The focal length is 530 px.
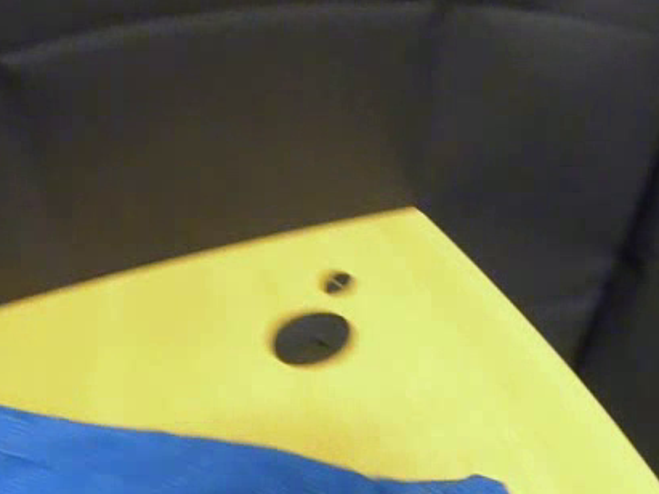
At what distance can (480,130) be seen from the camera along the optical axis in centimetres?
48.1

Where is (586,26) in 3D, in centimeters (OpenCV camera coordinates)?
(25.9, -26.7, 43.2)

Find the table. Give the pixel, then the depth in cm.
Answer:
(375, 400), 29.7 cm

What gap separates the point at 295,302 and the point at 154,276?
0.473ft

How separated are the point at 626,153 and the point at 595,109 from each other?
84mm

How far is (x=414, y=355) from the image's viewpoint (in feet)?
1.079

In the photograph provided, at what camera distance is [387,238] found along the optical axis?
0.467m

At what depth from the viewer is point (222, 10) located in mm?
354

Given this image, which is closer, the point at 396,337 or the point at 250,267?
the point at 396,337

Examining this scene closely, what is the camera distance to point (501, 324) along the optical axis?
1.145 ft

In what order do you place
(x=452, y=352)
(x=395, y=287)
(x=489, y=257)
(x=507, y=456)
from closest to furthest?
1. (x=507, y=456)
2. (x=452, y=352)
3. (x=395, y=287)
4. (x=489, y=257)

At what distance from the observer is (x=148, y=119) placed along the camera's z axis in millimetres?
385

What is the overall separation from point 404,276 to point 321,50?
221 millimetres

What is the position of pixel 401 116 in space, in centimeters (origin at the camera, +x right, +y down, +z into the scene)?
(6.6, -13.6, 45.3)

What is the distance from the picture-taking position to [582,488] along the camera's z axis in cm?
22.2

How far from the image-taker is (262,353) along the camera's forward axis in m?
0.343

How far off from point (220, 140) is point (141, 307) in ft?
0.564

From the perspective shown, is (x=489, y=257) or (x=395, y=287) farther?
(x=489, y=257)
